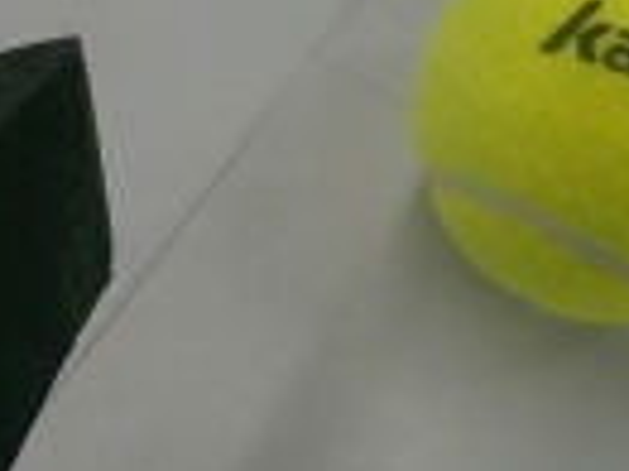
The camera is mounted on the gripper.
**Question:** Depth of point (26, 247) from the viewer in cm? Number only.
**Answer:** 9.0

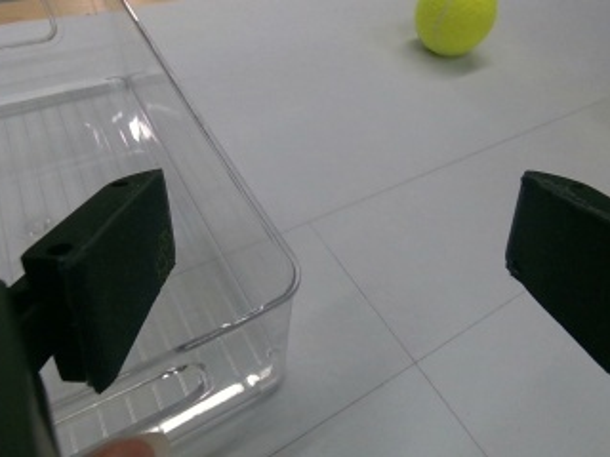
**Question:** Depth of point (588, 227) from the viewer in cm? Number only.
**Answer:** 7.6

